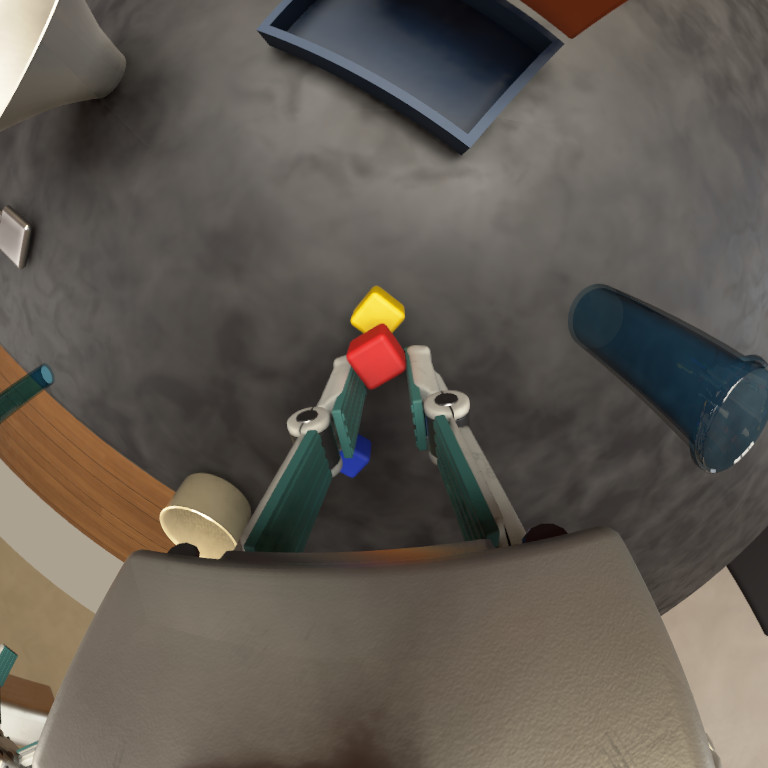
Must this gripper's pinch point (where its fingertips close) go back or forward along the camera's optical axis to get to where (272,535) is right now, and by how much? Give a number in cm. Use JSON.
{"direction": "back", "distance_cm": 8.8}

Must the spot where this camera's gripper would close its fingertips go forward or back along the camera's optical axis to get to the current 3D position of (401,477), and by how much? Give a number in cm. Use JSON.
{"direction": "forward", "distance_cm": 8.0}

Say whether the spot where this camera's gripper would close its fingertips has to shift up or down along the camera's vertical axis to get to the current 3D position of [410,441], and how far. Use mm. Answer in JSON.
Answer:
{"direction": "down", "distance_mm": 38}

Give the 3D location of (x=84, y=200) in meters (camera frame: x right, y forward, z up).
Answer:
(-0.212, 0.158, 0.130)

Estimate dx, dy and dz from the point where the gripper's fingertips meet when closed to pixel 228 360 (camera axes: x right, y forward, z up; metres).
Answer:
(-0.101, 0.040, 0.016)

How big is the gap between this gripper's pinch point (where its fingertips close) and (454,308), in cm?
6.4

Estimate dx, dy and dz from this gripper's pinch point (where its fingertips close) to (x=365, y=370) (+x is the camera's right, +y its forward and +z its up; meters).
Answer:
(-0.008, -0.011, 0.007)

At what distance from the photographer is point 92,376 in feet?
0.727

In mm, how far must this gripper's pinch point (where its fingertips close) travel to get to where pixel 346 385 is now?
26

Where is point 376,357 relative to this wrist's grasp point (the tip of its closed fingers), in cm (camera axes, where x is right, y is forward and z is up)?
(-0.3, -1.4, 1.3)

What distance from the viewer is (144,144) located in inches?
5.74

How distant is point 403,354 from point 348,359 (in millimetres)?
29

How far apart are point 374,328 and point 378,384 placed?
0.091 feet

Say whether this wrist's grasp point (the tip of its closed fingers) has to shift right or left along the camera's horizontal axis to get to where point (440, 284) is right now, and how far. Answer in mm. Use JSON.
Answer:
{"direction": "right", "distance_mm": 32}

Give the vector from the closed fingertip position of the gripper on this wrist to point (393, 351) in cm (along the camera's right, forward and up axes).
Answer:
(0.4, -1.4, 1.6)

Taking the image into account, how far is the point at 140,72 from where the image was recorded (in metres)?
0.120

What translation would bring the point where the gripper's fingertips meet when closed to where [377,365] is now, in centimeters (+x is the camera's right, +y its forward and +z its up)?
(-0.3, -1.2, 1.0)

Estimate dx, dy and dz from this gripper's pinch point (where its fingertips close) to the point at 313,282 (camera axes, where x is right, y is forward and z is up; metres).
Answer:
(-0.040, 0.017, 0.058)

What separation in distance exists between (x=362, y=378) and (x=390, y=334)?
25 mm

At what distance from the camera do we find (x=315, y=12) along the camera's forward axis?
11.1cm
